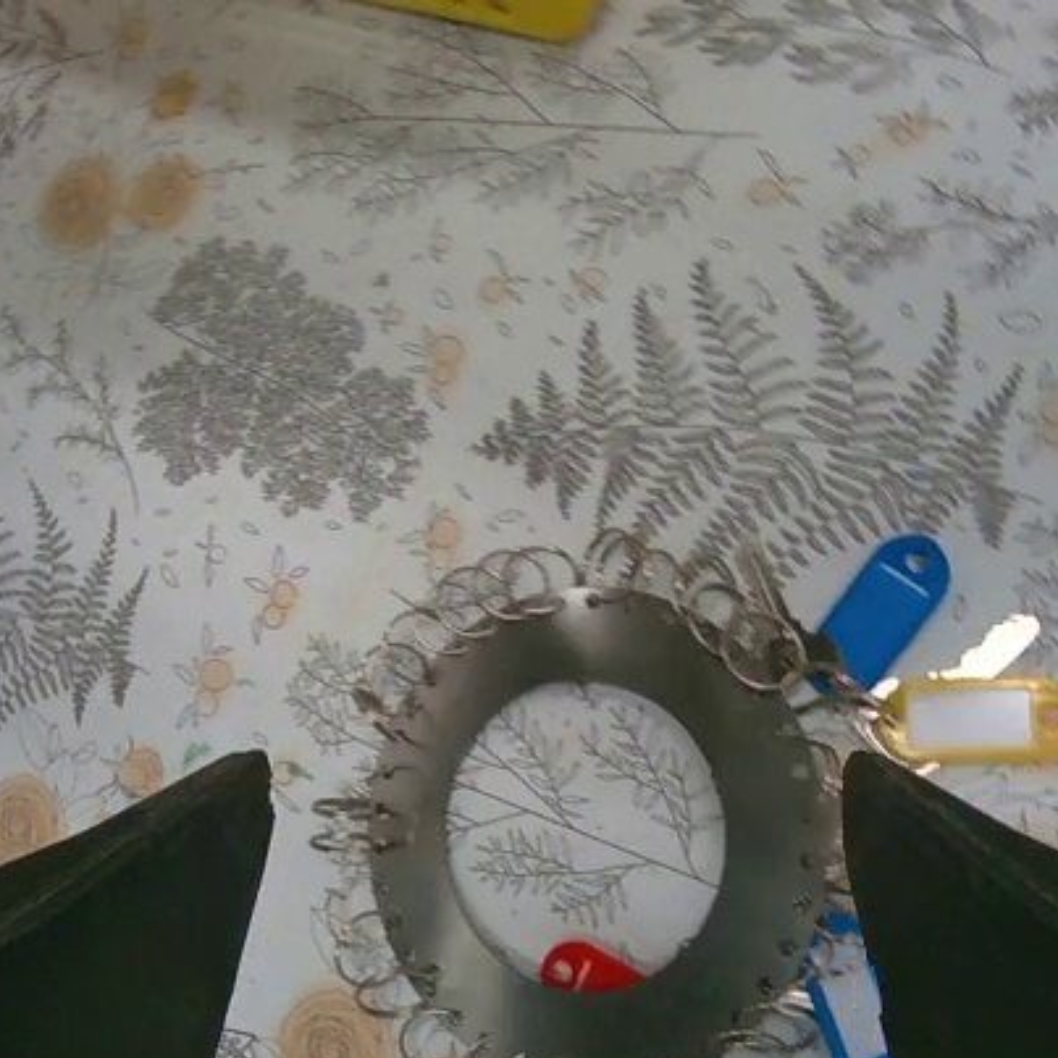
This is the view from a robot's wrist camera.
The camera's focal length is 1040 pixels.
If your eyes travel up the frame, which of the red key located at x=581, y=970 or the blue tag located at x=891, y=597 is the final one they meet? The blue tag
Rotate this picture by 180°. Which side is the red key located at x=581, y=970 on relative to the yellow key located at x=938, y=720, right or left? Right
If the red key located at x=581, y=970 is to end up where the yellow key located at x=938, y=720 is now, must it go left or right in the camera view? Right
